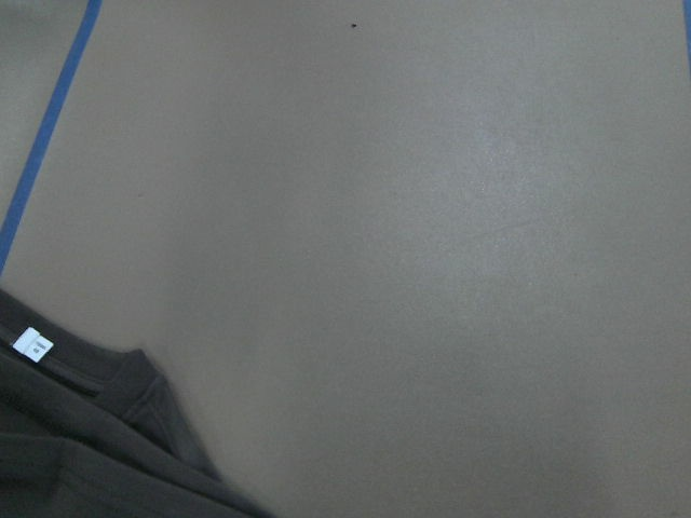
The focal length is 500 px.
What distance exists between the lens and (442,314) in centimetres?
26.3

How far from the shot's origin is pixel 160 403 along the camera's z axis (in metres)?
0.252

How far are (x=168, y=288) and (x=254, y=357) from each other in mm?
63

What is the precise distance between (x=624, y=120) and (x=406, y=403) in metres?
0.211

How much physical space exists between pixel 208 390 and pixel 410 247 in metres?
0.130

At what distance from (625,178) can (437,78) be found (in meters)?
0.126

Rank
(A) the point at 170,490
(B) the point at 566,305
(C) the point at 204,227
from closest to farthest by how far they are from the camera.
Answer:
(A) the point at 170,490, (B) the point at 566,305, (C) the point at 204,227

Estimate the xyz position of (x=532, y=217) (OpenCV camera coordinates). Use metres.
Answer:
(0.104, -0.022, 0.279)

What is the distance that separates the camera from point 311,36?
33.1 centimetres

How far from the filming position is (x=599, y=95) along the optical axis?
0.994 feet

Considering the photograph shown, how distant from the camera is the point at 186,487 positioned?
23.8 centimetres

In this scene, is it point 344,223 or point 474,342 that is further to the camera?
point 344,223

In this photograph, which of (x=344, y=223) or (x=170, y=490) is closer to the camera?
(x=170, y=490)

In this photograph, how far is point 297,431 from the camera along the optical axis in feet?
0.809

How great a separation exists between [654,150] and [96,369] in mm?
333

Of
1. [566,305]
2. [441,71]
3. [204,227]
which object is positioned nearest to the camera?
[566,305]

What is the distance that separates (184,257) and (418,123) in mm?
159

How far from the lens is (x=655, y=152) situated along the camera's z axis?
28.8 cm

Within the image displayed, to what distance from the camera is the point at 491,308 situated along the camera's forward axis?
263 millimetres

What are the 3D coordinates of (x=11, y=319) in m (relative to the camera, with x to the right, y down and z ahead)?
(-0.183, 0.034, 0.272)

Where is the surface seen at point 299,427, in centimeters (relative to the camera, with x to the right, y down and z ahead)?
(-2.3, 8.4, 24.7)

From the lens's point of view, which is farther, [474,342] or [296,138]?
[296,138]

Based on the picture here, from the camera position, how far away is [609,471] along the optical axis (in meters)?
0.233
